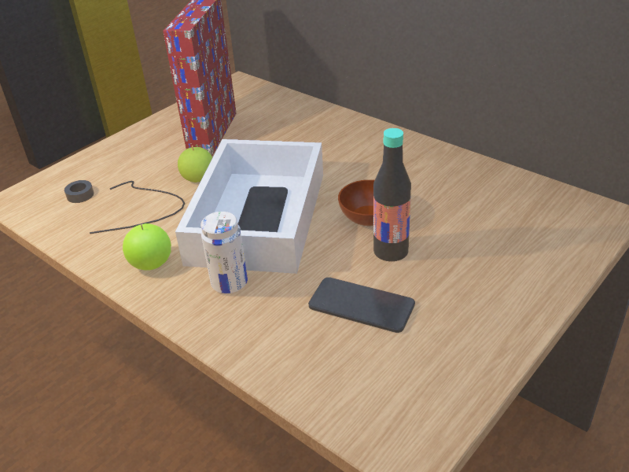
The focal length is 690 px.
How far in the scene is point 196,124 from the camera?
1.418 m

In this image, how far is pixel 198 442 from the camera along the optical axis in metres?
1.660

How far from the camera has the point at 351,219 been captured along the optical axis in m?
1.225

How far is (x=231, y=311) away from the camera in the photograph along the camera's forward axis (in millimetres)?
1092

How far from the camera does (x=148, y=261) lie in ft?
3.751

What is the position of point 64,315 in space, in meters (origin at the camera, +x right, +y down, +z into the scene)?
(-0.737, 0.235, 2.031)

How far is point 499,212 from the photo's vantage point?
125.9 cm

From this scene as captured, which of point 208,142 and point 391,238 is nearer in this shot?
point 391,238

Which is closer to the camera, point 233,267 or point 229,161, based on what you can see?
point 233,267

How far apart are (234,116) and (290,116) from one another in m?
0.130

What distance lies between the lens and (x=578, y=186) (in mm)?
1306

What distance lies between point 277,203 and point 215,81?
332mm

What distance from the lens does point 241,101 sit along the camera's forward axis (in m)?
1.658

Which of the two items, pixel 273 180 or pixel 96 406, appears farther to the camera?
pixel 96 406

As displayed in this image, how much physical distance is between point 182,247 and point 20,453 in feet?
2.831

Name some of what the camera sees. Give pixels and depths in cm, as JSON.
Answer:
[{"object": "jar", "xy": [224, 252], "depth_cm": 106.6}, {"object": "phone", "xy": [362, 304], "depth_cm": 107.7}]

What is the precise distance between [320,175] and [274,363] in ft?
1.525

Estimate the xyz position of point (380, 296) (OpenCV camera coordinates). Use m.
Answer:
(0.104, 0.096, 1.089)
